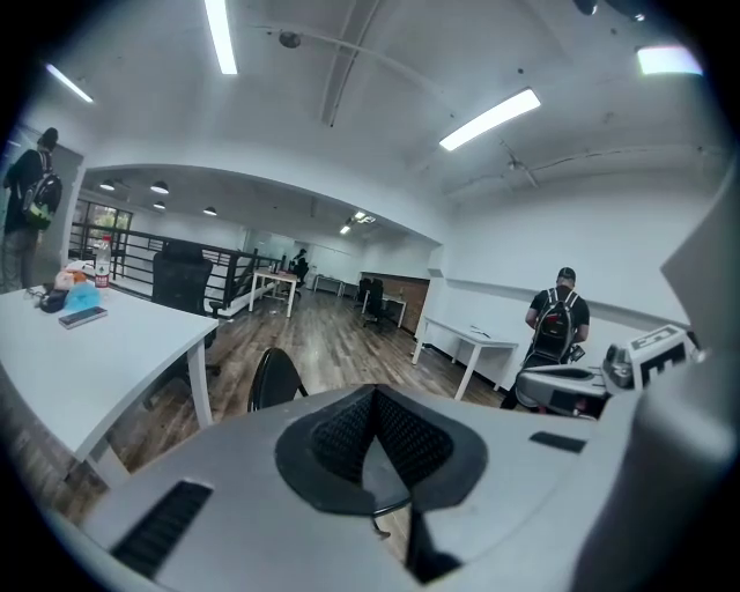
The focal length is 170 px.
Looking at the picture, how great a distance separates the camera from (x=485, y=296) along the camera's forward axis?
2.58m

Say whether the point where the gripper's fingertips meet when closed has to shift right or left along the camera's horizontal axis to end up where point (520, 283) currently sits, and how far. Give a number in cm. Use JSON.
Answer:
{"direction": "right", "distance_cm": 204.8}

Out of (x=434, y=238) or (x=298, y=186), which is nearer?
(x=298, y=186)

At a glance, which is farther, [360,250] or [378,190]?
[360,250]

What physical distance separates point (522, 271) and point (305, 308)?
4.46 m

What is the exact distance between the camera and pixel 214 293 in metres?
2.36

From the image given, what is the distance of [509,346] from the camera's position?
186.1 centimetres

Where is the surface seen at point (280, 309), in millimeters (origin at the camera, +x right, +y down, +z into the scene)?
(-2029, 251, 3527)

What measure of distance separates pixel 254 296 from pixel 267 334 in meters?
2.04

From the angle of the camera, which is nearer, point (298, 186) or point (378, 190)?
point (298, 186)

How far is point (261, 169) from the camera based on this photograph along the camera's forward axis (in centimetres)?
203.1

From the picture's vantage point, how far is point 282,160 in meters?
2.10

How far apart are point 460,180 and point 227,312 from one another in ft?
15.01

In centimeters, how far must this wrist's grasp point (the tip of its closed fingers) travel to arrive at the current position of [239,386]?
161.7

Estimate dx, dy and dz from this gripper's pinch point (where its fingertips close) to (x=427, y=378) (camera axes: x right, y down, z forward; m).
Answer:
(0.695, 1.013, 2.014)

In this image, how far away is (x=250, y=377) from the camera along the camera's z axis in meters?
1.26

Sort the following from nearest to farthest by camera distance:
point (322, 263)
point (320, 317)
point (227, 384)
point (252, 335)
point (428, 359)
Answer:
point (227, 384), point (252, 335), point (428, 359), point (320, 317), point (322, 263)

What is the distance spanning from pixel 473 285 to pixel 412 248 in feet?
7.81

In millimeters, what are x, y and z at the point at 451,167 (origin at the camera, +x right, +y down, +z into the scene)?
(1341, -2262, 2450)

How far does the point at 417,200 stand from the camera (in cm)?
299.1

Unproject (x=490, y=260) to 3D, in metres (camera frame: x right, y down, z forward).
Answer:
(1.902, -0.604, 2.498)

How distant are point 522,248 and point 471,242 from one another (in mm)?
984

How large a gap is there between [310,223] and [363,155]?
3.31m

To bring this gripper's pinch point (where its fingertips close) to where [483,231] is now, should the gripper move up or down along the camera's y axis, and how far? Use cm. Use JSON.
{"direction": "up", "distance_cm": 121.6}

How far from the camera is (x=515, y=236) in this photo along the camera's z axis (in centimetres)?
213.4

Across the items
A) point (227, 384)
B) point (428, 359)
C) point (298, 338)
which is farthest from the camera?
point (428, 359)

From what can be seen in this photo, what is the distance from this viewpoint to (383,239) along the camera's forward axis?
624.0 cm
